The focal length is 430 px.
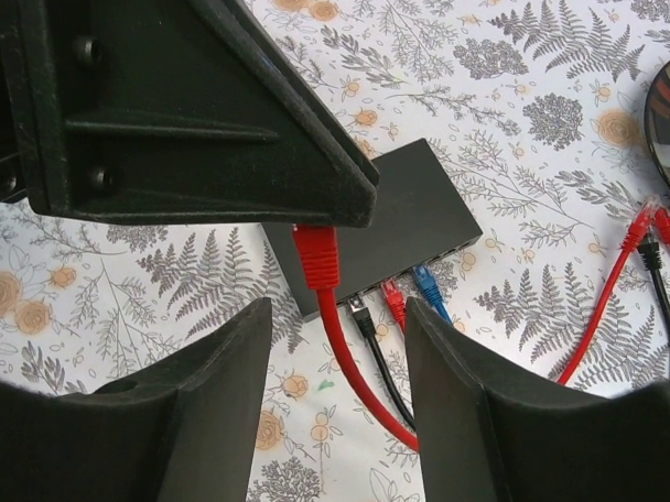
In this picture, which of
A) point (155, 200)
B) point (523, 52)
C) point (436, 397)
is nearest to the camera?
point (436, 397)

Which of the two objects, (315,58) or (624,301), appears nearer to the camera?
(624,301)

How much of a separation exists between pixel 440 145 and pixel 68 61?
348 mm

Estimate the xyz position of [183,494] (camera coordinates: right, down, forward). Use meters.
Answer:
(-0.025, 0.041, 0.072)

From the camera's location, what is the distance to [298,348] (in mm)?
344

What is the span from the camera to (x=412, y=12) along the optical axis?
1.491 feet

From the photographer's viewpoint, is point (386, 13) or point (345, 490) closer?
point (345, 490)

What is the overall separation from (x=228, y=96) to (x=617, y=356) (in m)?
0.358

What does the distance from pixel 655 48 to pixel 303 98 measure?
0.481 meters

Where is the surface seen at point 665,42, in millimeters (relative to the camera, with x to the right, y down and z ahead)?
(336, -213, 432)

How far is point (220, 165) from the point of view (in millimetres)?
115

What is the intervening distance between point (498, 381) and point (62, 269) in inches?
15.59

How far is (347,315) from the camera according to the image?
35.1cm

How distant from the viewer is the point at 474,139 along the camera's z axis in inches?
15.81

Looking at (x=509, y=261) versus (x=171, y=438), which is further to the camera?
(x=509, y=261)

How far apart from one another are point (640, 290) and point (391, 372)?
0.218 m

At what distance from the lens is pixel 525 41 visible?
0.438m

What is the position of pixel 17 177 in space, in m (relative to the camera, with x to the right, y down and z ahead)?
(-0.073, -0.017, 0.100)

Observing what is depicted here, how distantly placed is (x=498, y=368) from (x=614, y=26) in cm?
50.8

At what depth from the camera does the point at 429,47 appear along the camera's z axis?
438 millimetres

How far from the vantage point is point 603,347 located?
33.6 centimetres

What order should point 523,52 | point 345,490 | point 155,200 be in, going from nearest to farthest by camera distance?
point 155,200, point 345,490, point 523,52

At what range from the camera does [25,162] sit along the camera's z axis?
0.098m
